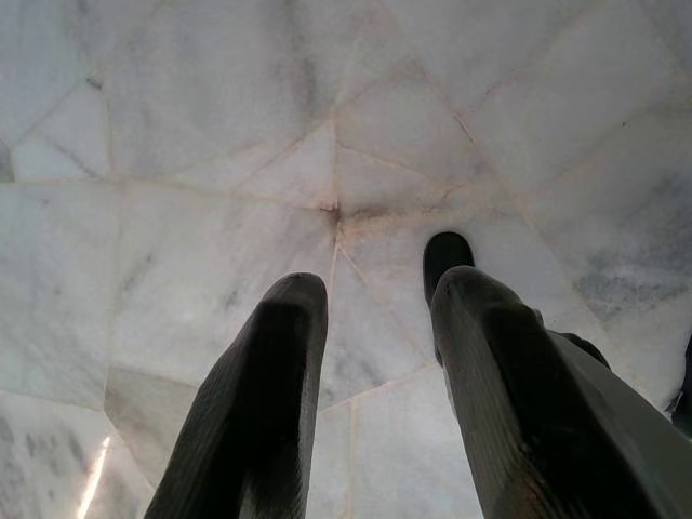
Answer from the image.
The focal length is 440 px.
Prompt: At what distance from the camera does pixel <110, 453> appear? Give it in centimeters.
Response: 80.4

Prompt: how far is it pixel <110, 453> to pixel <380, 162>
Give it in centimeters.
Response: 71.4

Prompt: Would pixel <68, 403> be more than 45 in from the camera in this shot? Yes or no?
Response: No

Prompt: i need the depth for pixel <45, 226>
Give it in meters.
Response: 0.795

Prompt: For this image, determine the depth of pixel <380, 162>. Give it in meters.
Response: 0.653

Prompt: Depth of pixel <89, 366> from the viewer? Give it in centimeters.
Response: 79.8

